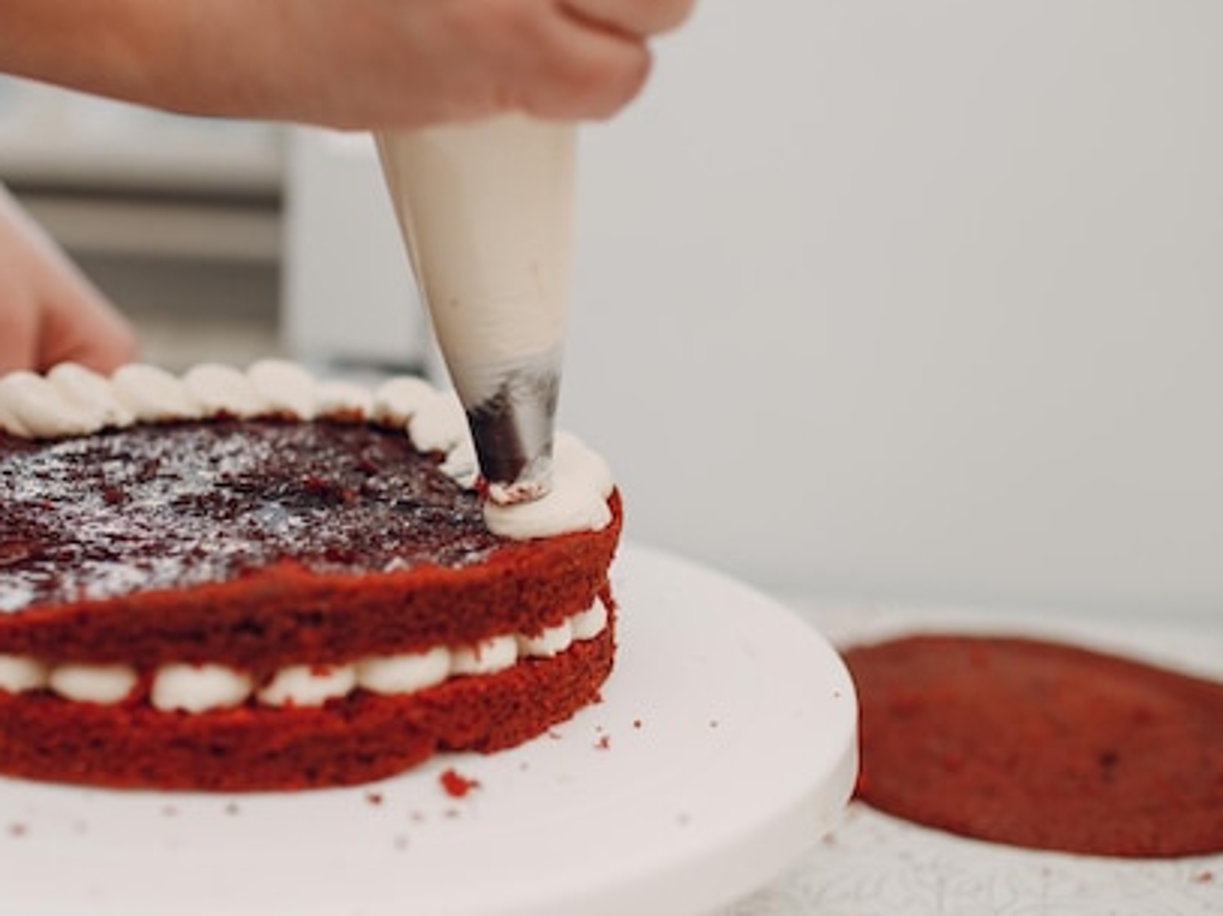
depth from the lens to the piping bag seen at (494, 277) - 53.3 centimetres
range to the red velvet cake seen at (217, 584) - 52.2 centimetres
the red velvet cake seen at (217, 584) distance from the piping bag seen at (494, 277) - 9.0 centimetres
